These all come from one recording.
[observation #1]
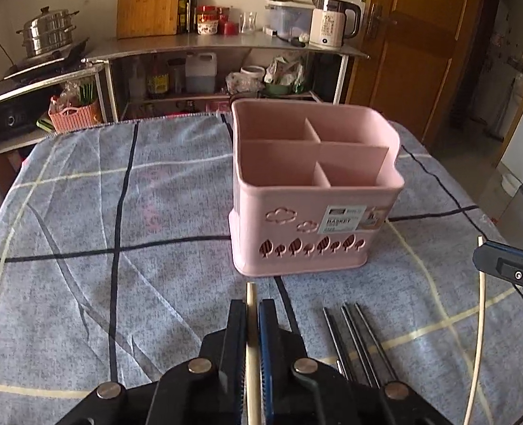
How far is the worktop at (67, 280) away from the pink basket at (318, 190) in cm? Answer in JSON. {"value_cm": 26.3}
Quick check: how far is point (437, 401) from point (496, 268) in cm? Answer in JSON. {"value_cm": 14.8}
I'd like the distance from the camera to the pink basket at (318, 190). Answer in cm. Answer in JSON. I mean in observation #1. {"value_cm": 22.3}
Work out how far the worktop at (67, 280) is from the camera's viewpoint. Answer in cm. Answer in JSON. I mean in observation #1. {"value_cm": 25.2}
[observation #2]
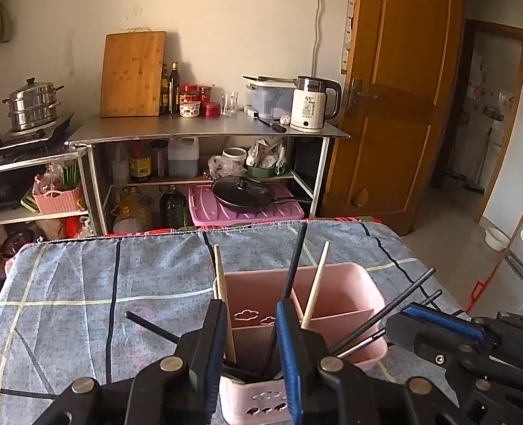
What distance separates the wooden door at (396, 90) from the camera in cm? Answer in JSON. {"value_cm": 134.2}
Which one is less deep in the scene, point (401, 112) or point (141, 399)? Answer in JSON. {"value": "point (141, 399)"}
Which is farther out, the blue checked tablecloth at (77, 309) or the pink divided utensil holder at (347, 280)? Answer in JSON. {"value": "blue checked tablecloth"}
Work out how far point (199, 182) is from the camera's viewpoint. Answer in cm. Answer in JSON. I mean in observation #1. {"value_cm": 37.9}
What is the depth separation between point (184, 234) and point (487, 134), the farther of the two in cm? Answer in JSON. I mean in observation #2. {"value_cm": 236.9}
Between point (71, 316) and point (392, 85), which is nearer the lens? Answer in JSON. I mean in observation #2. {"value": "point (71, 316)"}
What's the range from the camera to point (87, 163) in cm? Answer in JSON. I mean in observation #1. {"value_cm": 40.2}
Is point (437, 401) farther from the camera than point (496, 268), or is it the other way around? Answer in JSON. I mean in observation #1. {"value": "point (437, 401)"}
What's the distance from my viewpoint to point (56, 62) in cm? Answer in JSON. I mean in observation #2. {"value_cm": 109.1}
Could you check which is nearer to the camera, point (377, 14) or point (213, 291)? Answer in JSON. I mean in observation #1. {"value": "point (213, 291)"}
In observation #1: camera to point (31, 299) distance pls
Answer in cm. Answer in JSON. {"value_cm": 22.8}
